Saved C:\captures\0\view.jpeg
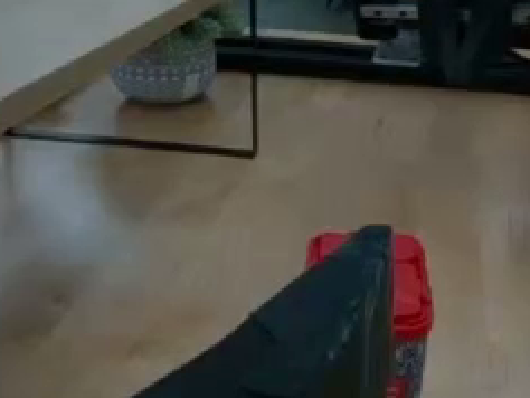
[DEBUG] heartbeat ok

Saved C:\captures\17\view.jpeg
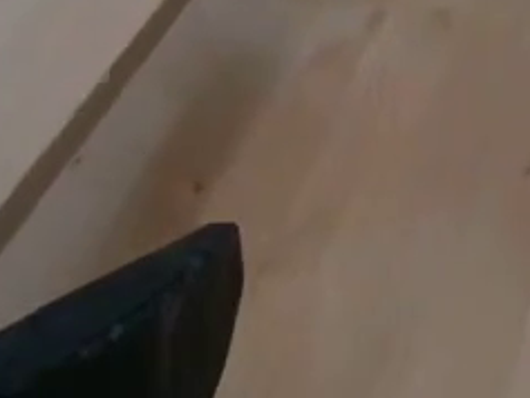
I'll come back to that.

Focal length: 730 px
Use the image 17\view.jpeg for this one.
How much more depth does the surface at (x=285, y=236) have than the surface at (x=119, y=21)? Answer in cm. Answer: That's about 11.4 cm.
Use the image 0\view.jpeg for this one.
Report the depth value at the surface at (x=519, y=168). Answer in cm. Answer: 56.5 cm, roughly.
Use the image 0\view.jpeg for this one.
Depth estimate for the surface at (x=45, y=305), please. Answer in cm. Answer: About 43.0 cm.
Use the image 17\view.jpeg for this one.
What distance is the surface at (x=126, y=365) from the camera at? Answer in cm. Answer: Close to 8.2 cm.
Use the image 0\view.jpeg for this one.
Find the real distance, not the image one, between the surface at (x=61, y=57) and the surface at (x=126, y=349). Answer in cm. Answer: ~15.1 cm
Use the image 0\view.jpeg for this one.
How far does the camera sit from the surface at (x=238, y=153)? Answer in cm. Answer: 60.6 cm, roughly.
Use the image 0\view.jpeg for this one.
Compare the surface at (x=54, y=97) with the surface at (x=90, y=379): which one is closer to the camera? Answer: the surface at (x=54, y=97)
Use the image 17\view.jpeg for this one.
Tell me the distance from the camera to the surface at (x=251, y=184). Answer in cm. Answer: Depth: 40.5 cm.
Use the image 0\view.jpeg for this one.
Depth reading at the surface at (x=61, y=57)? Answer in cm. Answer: Estimated at 32.4 cm.
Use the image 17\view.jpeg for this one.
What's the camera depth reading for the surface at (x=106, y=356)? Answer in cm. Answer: That's 7.8 cm.
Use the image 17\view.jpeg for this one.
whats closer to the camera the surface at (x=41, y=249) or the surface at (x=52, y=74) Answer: The surface at (x=52, y=74) is nearer.
